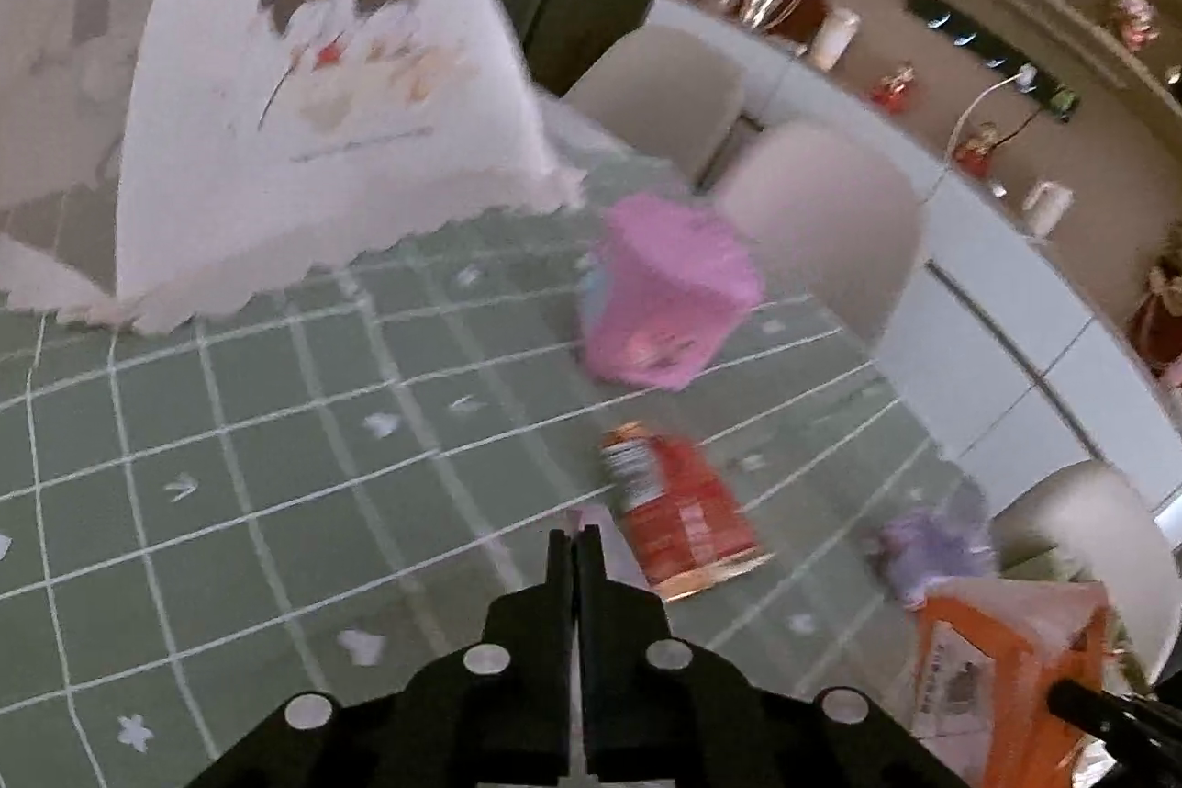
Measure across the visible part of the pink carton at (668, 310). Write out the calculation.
Actual span ≈ 11.2 cm
Edges: (651, 388), (693, 205)
Apparent span = √((693 - 651)² + (388 - 205)²) = 188 px
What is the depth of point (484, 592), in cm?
22.2
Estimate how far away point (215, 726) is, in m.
0.147
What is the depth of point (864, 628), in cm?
27.8
